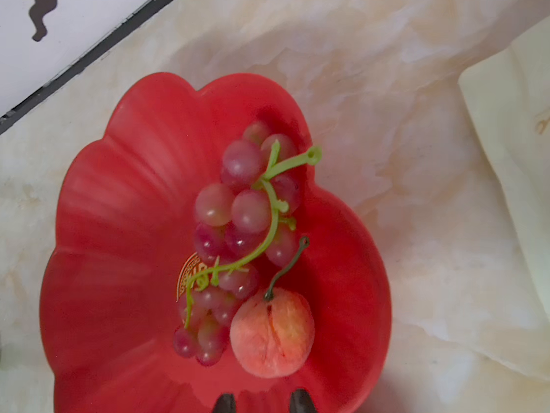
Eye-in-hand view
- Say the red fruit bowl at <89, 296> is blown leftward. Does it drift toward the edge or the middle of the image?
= the edge
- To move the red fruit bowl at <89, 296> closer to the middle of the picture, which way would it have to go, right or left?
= right
